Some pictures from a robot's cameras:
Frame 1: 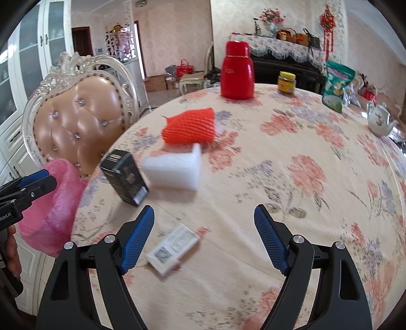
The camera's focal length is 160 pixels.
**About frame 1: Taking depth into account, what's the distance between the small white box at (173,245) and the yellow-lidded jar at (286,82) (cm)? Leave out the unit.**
75.2

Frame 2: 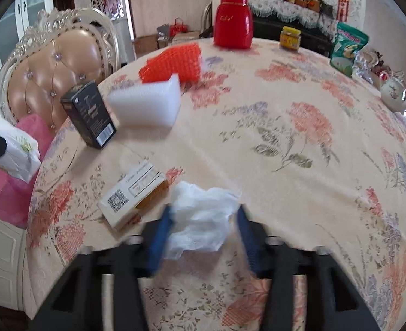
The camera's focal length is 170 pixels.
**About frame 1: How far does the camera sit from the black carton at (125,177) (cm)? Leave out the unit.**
19.3

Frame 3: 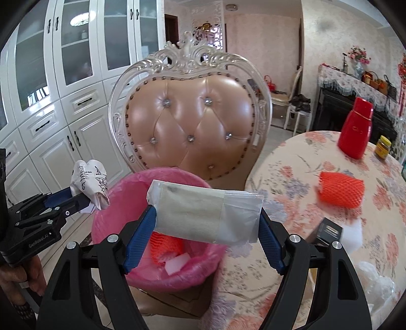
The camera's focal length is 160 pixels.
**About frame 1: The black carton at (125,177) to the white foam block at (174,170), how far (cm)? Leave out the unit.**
7.2

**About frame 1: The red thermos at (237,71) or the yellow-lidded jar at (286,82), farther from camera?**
yellow-lidded jar

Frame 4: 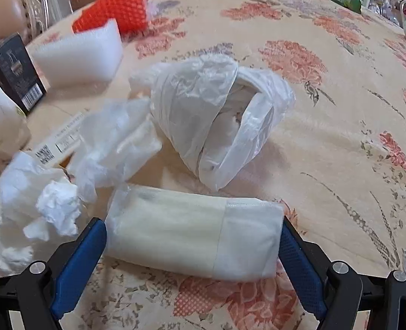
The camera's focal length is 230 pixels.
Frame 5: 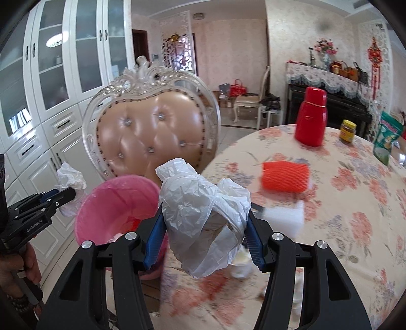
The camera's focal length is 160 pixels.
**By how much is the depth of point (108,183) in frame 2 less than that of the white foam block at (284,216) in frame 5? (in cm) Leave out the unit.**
7.9

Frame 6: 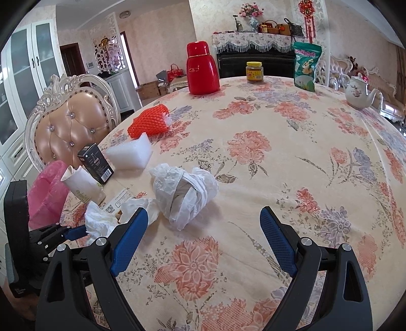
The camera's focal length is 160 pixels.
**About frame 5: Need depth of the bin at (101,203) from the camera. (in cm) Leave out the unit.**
35.9

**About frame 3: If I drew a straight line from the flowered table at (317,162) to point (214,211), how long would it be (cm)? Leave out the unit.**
44.6

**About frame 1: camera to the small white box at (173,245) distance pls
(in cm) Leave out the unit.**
16.8

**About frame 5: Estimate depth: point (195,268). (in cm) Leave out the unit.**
10.0

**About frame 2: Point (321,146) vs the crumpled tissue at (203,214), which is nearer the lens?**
crumpled tissue at (203,214)

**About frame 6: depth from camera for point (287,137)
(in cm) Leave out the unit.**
31.0

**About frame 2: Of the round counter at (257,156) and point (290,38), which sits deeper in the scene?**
point (290,38)

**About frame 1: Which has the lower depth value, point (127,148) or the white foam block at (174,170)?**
white foam block at (174,170)

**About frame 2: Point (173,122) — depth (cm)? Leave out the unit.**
21.6

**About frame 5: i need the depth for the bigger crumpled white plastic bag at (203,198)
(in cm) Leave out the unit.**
9.6

